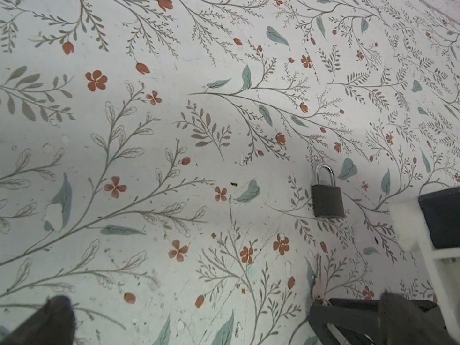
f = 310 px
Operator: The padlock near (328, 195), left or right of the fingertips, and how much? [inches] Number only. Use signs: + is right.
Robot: +3.8
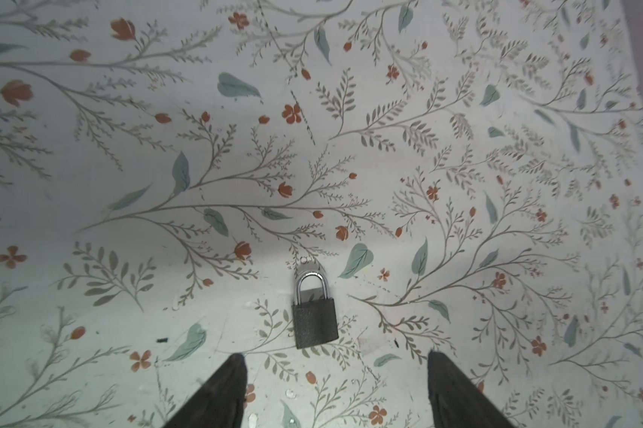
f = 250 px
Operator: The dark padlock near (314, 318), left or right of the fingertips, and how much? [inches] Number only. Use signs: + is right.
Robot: -0.7
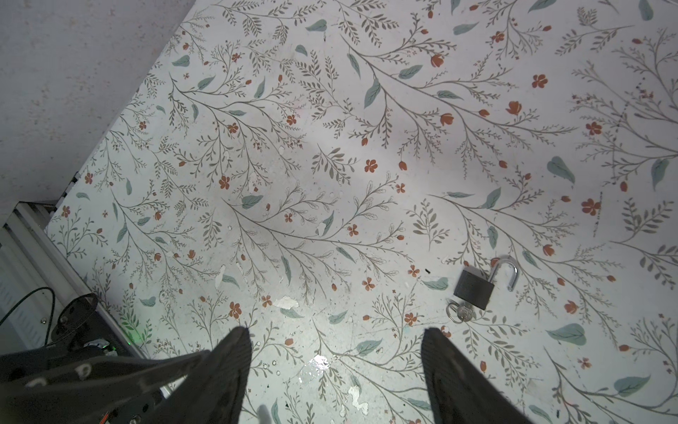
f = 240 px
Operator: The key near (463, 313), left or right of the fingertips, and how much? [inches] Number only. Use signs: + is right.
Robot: +5.5
